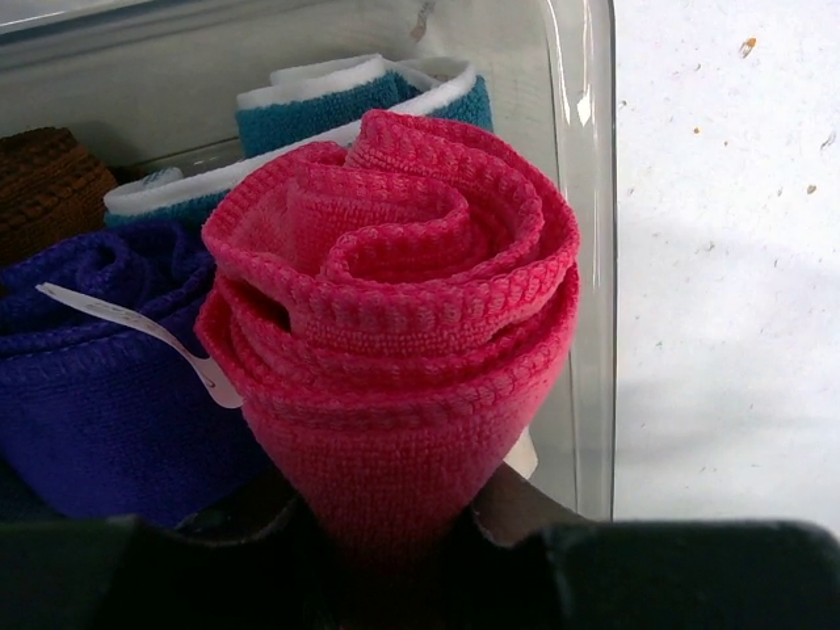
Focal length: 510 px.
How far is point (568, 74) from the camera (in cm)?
22.5
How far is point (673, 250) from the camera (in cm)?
29.2
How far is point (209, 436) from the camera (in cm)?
14.6
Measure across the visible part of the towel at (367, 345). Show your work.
Actual size ≈ 6.1 cm
Edge pixels: (252, 429), (565, 203)
Size in pixels = √((565 − 252)² + (429 − 203)²) = 386 px
